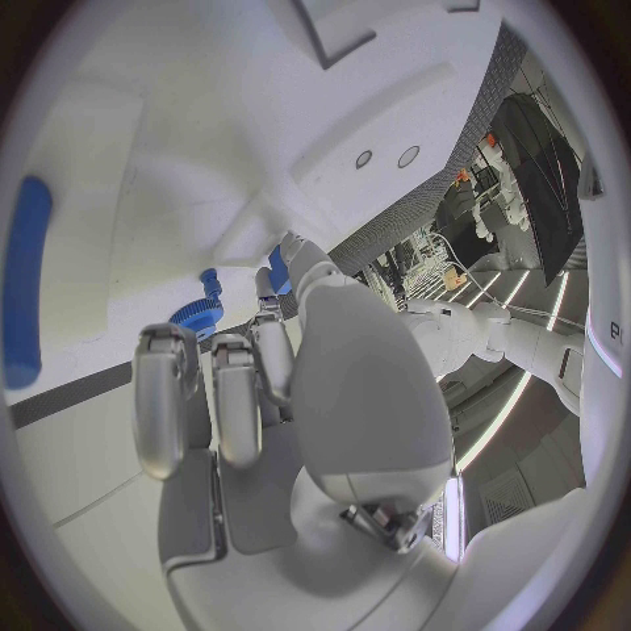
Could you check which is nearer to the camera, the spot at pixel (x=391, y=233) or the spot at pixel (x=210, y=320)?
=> The spot at pixel (x=210, y=320)
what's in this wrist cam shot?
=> A fisheye view of a grey and white robot hand reaching toward blue plastic parts on a pale surface, with another robot arm and a room with strip lights off to the right.
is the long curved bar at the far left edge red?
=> No, it's blue.
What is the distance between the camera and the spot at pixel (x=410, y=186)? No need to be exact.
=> Approx. 164 mm
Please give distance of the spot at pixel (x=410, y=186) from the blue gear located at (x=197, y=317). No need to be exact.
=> Approx. 256 mm
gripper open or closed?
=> The fingers are partly curled, so it's neither fully open nor fully closed.
